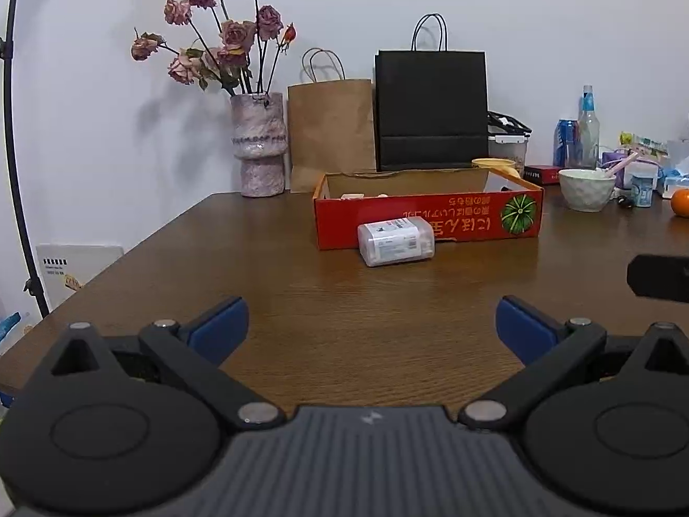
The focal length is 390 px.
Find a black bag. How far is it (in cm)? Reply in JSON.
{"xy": [430, 111], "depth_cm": 85.8}
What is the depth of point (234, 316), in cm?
12.4
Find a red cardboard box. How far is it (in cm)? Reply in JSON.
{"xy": [427, 215], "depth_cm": 51.8}
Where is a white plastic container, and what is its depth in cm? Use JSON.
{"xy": [396, 242], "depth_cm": 45.1}
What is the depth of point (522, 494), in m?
0.039
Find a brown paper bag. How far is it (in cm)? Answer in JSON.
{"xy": [329, 131], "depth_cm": 90.1}
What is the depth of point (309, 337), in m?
0.315
